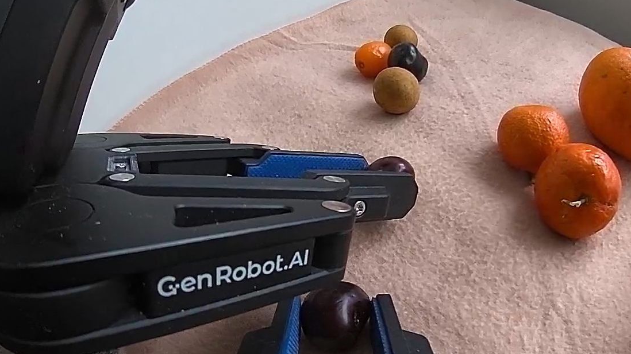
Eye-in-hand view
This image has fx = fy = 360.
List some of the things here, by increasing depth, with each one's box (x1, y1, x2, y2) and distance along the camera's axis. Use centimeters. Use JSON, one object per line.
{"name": "orange fruit", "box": [533, 143, 621, 239], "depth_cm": 11.4}
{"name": "orange fruit", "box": [497, 104, 570, 173], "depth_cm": 14.2}
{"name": "brown longan fruit", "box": [373, 67, 420, 114], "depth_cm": 18.1}
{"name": "orange fruit", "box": [355, 41, 391, 79], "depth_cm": 21.8}
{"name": "brown longan fruit", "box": [383, 24, 418, 47], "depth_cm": 22.6}

